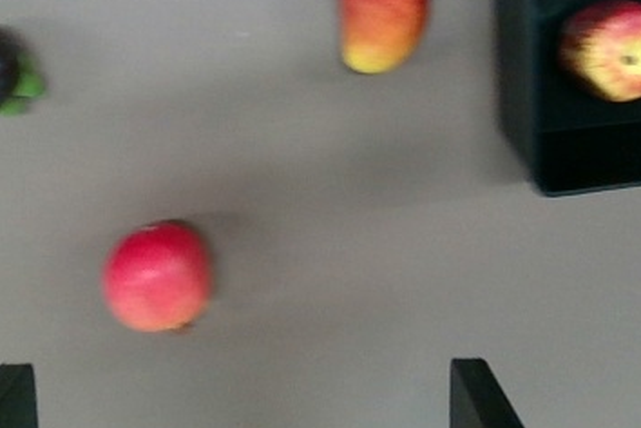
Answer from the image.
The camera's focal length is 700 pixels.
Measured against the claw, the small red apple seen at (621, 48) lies right.
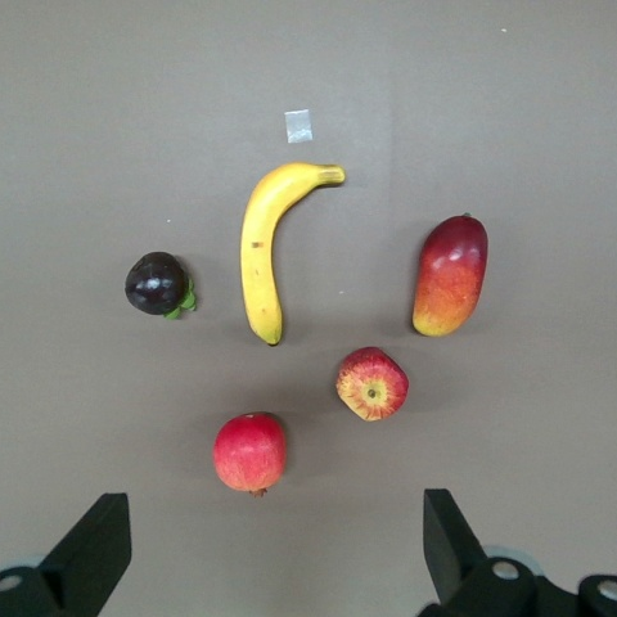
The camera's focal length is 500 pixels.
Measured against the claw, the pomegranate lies left.
